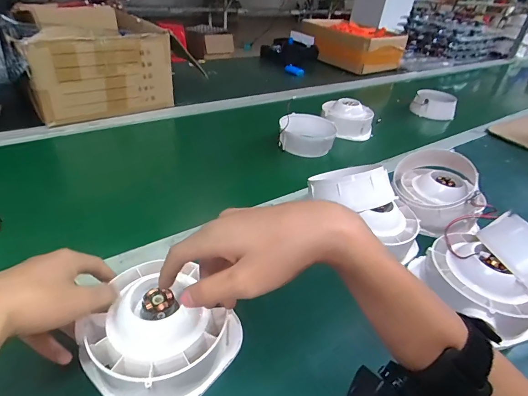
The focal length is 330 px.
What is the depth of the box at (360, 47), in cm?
136.4
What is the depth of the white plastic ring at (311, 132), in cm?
72.7
